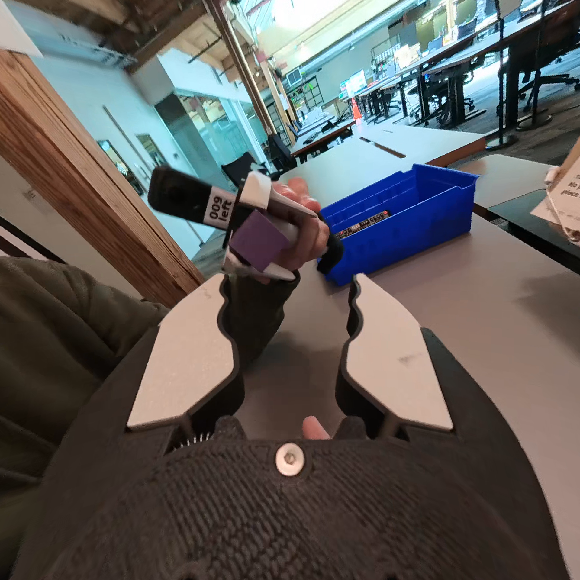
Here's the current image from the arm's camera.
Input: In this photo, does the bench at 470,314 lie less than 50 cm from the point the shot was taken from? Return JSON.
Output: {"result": true}
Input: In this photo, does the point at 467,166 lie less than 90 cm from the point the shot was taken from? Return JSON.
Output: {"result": true}
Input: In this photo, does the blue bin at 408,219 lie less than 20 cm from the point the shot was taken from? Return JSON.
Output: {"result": false}
